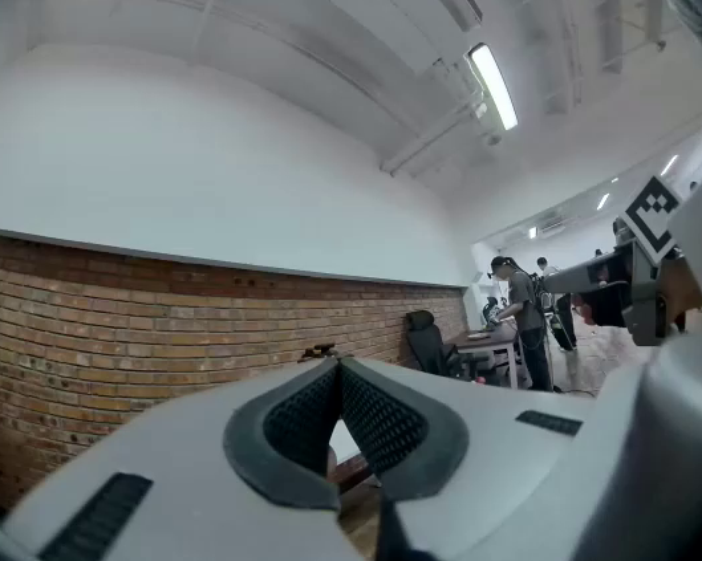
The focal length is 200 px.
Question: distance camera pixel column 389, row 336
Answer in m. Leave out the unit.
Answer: 1.60

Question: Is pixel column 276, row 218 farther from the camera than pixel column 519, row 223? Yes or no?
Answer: no

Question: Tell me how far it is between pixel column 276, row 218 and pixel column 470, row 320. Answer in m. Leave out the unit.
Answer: 3.08

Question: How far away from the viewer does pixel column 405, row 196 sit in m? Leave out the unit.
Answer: 2.27

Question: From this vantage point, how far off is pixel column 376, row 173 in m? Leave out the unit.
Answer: 1.97

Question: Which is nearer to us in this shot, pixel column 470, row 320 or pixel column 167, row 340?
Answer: pixel column 167, row 340

